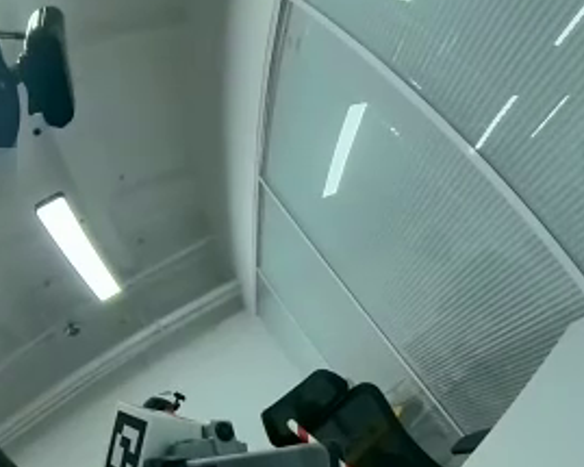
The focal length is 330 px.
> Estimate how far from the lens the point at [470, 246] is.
about 95.9 centimetres
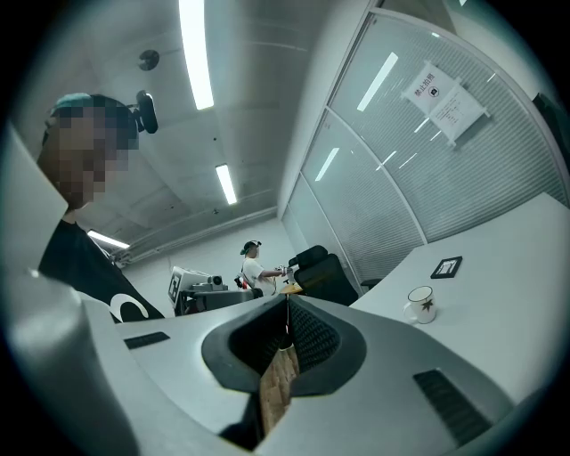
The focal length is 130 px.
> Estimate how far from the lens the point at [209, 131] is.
about 197.4 centimetres
